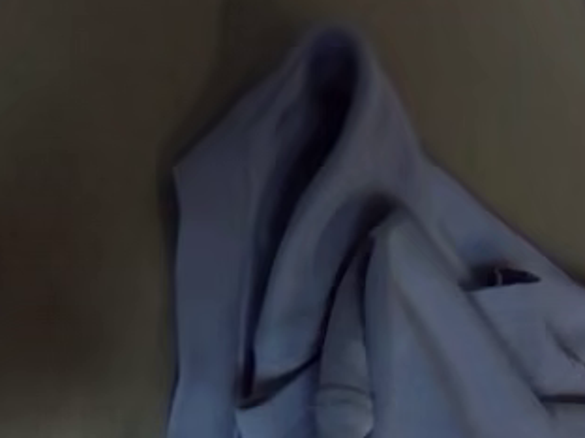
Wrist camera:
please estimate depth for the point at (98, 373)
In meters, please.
The point at (98, 373) sits about 0.146 m away.
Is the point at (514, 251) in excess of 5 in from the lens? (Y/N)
Y
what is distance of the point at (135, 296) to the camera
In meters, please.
Somewhere near 0.156 m.
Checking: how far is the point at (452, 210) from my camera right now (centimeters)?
It's 25.3 cm away.
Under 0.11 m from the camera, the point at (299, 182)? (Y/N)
N
